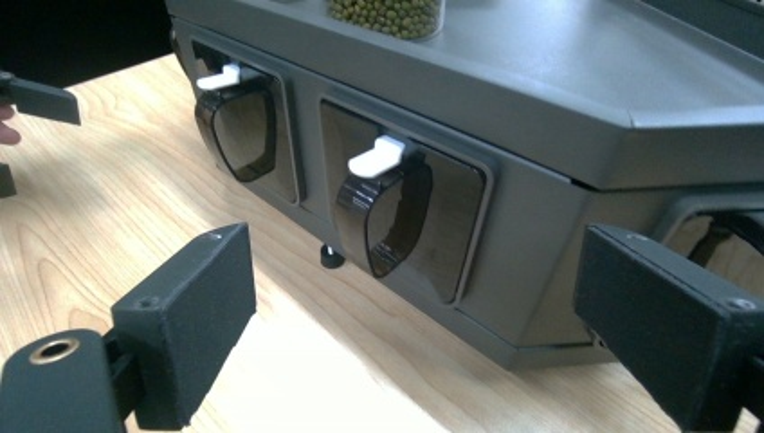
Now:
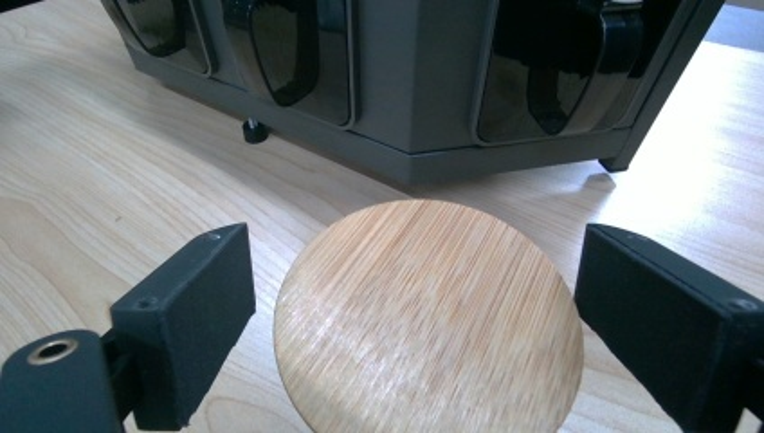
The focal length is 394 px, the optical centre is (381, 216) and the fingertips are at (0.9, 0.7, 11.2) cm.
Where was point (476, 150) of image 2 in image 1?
[585, 347]
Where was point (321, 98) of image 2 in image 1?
[424, 263]
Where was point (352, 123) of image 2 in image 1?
[458, 301]
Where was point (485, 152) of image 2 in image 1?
[596, 346]
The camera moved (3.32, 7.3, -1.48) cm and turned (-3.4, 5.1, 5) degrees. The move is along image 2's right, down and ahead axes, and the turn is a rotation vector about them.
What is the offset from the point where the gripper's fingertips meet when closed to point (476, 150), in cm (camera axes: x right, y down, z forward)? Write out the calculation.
Match in image 1: (585, 347)
Lens distortion: small
Without the rotation = (585, 347) rotated by (3.4, -5.1, -5) degrees = (548, 301)
Disparity in y = 301 - 150 = 151 px
Pixels from centre = 301 - 216 = 85 px
Depth = (focal length · move down - pixels from centre · move ahead) / disparity = (394 · 7.3 - 85 · (-1.48)) / 151 = (2876.2 - (-125.8)) / 151 = 3002 / 151 = 19.9 cm
Right of the camera = (x - centre x) · depth / focal length = (476 - 381) · 19.9 / 394 = 4.8 cm
Down from the camera = (y - centre y) · depth / focal length = (150 - 216) · 19.9 / 394 = -3.3 cm
Offset = (right, down, depth) - fingertips = (4.8, -3.3, 19.9) - (0.9, 0.7, 11.2) = (3.9, -4.0, 8.7) cm
Would closing now pinch that exact spot? no
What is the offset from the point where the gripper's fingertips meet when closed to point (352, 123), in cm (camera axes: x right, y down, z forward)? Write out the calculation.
Match in image 1: (458, 301)
Lens distortion: small
Without the rotation = (458, 301) rotated by (3.4, -5.1, -5) degrees = (427, 271)
Disparity in y = 271 - 123 = 148 px
Pixels from centre = 271 - 216 = 55 px
Depth = (focal length · move down - pixels from centre · move ahead) / disparity = (394 · 7.3 - 55 · (-1.48)) / 148 = (2876.2 - (-81.4)) / 148 = 2957.6 / 148 = 20.0 cm
Right of the camera = (x - centre x) · depth / focal length = (352 - 381) · 20.0 / 394 = -1.5 cm
Down from the camera = (y - centre y) · depth / focal length = (123 - 216) · 20.0 / 394 = -4.7 cm
Offset = (right, down, depth) - fingertips = (-1.5, -4.7, 20.0) - (0.9, 0.7, 11.2) = (-2.4, -5.4, 8.8) cm
Would closing now pinch that exact spot? no
